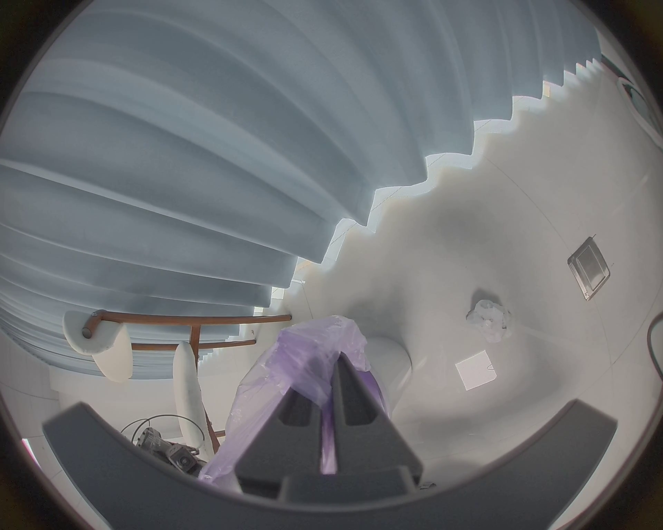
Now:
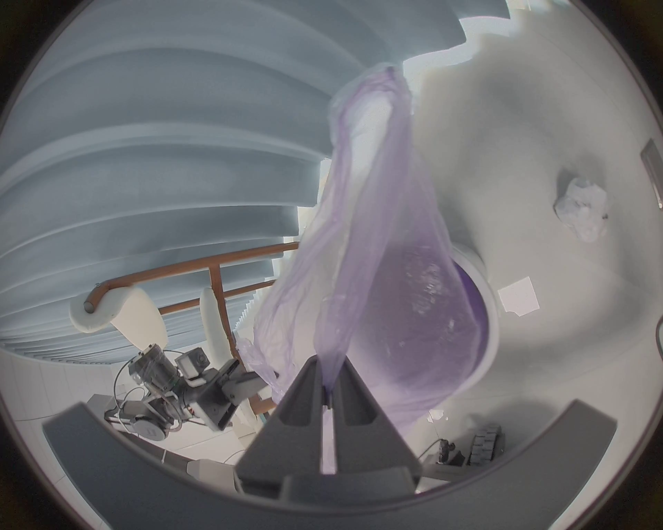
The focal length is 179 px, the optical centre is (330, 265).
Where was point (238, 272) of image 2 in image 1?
[208, 329]
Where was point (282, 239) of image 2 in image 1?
[253, 309]
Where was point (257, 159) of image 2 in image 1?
[248, 247]
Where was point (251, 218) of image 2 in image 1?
[232, 288]
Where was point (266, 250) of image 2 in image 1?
[241, 320]
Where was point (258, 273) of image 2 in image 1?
[224, 332]
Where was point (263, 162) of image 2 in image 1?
[253, 250]
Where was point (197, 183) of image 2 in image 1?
[197, 256]
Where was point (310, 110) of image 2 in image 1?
[296, 224]
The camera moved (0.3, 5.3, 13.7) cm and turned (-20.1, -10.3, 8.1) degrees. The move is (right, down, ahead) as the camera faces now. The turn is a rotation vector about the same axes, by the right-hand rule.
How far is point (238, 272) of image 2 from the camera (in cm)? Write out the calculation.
Match in image 1: (208, 329)
Lens distortion: too large to triangulate
Depth by eye ≈ 82.5 cm
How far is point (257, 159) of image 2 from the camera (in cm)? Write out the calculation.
Match in image 1: (248, 247)
Lens distortion: too large to triangulate
Depth by eye ≈ 40.0 cm
